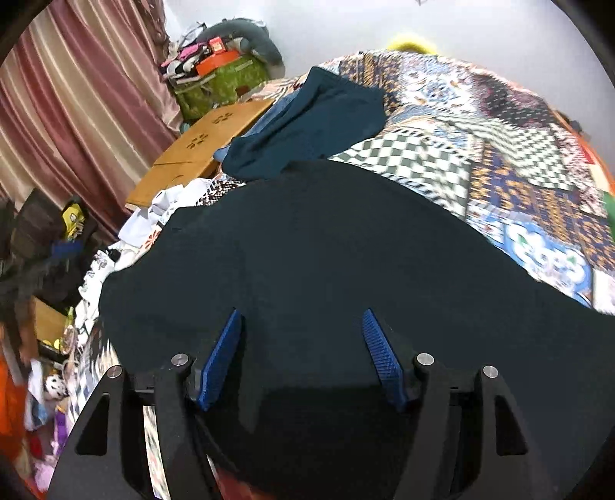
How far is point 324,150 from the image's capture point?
35.7cm

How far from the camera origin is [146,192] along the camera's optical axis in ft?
1.872

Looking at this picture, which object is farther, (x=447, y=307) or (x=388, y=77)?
(x=388, y=77)

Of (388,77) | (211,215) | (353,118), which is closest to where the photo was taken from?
(211,215)

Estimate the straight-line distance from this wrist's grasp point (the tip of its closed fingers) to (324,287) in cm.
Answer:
2.3

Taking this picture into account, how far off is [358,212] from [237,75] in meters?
1.514

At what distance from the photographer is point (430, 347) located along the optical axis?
105mm

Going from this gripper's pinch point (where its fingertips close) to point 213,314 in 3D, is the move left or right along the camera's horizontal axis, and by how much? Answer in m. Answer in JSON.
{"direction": "left", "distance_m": 0.058}

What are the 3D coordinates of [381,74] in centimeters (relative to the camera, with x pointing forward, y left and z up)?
(46.0, -20.7, 46.6)

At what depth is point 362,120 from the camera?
0.386 meters

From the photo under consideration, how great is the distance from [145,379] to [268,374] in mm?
62

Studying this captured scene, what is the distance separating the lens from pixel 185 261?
18.5 centimetres

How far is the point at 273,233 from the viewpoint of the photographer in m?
0.178

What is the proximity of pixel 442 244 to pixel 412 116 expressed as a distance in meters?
0.253

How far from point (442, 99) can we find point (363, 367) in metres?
0.586

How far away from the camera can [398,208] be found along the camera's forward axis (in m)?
0.167

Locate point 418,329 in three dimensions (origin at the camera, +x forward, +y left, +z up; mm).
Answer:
(113, -63, -40)

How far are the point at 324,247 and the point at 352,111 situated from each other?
1.217 ft

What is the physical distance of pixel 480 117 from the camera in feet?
1.055

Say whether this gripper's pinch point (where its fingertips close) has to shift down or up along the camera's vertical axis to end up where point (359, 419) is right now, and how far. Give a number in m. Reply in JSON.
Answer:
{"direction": "down", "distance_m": 0.038}

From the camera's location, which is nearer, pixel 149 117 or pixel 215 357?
pixel 215 357

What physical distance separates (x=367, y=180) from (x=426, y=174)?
0.086m

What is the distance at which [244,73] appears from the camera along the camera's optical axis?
116.1cm

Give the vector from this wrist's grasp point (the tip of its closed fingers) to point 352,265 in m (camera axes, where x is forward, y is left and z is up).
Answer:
(0.016, -0.031, 0.030)

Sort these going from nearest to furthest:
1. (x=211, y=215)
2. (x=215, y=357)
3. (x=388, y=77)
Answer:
(x=215, y=357), (x=211, y=215), (x=388, y=77)

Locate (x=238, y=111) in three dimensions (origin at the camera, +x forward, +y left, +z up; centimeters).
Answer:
(68.5, 21.5, 48.8)

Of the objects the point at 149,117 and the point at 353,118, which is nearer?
the point at 353,118
